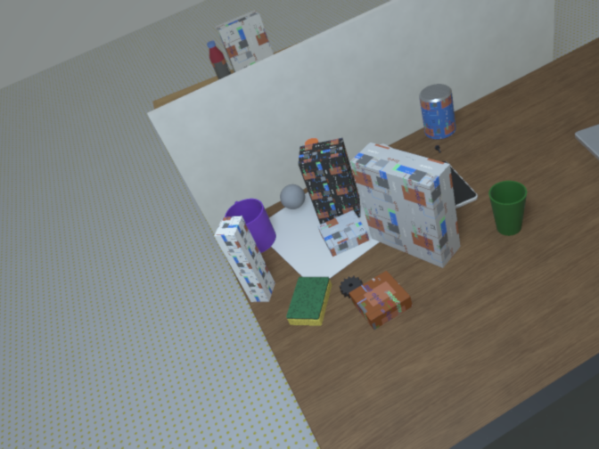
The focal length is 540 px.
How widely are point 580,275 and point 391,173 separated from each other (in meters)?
0.36

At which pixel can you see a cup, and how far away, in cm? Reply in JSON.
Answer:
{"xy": [511, 212], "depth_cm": 93.7}

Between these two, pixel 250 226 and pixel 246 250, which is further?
pixel 250 226

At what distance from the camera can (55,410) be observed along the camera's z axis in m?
2.07

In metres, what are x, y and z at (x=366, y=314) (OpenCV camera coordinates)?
(0.116, 0.155, 0.917)

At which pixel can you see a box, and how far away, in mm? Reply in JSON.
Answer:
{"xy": [329, 179], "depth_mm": 1074}

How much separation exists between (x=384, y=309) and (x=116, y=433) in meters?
1.39

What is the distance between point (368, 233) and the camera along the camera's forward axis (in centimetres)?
109.8

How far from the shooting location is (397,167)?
906 millimetres

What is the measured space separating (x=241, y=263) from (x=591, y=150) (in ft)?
2.44

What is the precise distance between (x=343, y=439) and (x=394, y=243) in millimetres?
388

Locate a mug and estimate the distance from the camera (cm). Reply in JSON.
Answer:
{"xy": [258, 225], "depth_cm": 111.2}

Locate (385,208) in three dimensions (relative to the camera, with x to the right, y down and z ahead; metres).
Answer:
(0.158, -0.030, 0.976)

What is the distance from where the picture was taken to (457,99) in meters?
1.76

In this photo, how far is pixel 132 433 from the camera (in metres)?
1.89

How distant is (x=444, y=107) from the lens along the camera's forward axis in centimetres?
119.5

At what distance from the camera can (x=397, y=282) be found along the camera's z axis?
0.95 metres

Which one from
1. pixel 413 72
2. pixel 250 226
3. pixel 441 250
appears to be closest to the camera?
pixel 441 250

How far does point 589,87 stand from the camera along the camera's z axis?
123.6 cm
